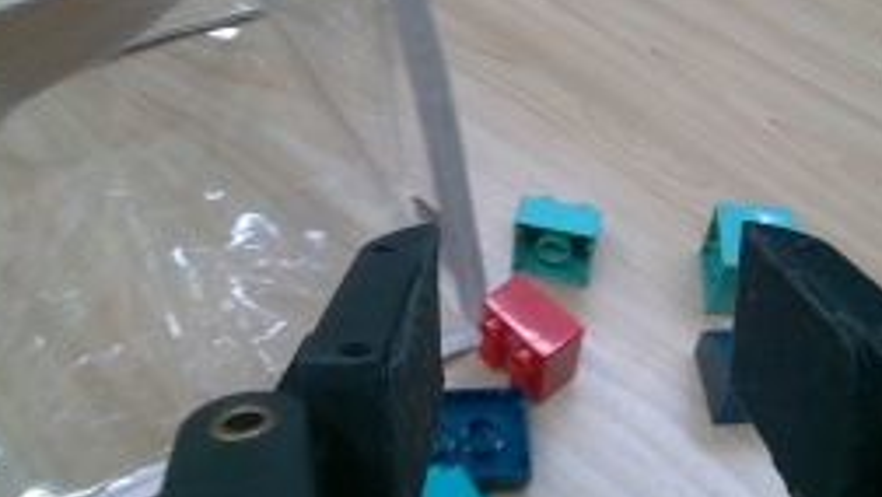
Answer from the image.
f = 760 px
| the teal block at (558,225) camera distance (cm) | 28.3 |
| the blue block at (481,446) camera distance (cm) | 24.7 |
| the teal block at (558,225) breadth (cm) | 3.0 |
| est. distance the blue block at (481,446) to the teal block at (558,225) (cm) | 8.4 |
